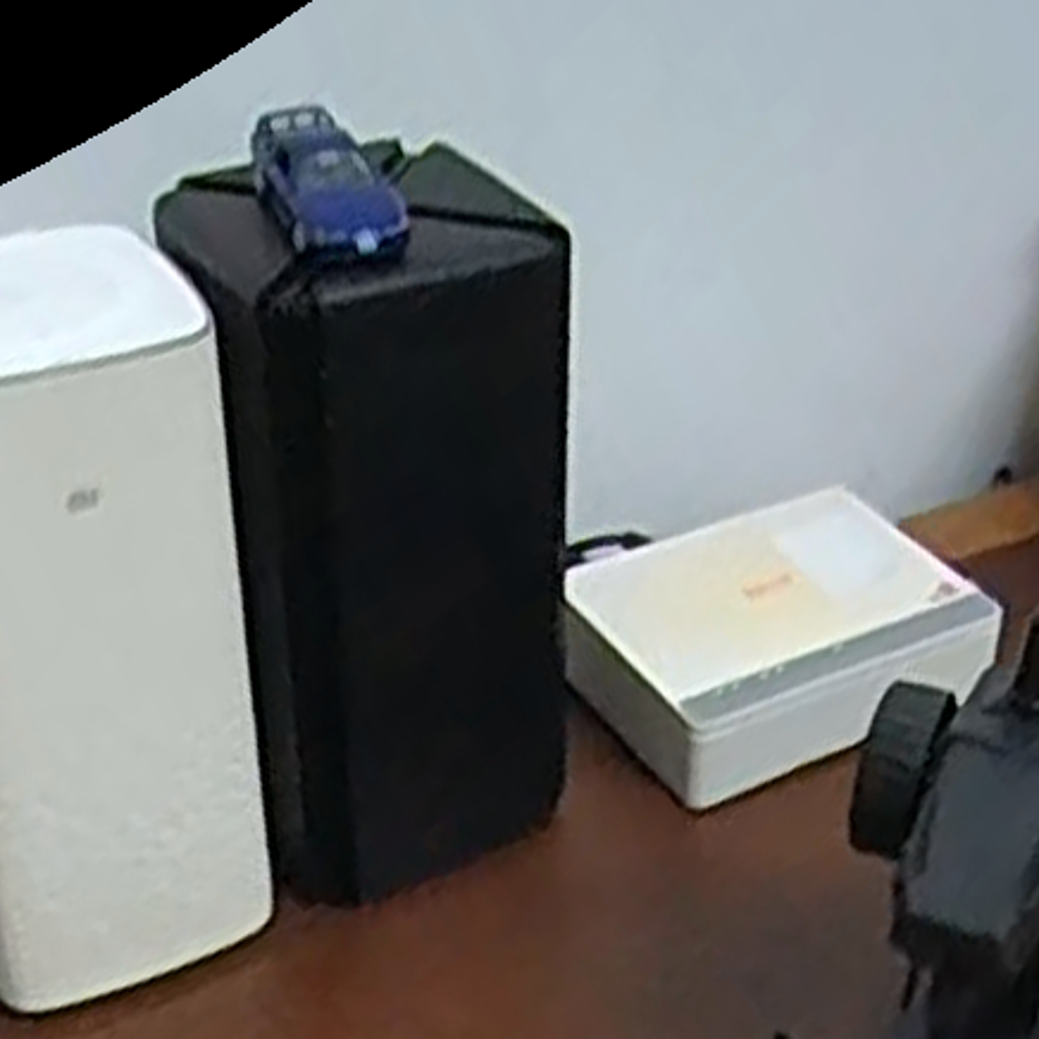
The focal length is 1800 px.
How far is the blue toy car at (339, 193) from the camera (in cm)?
49.4
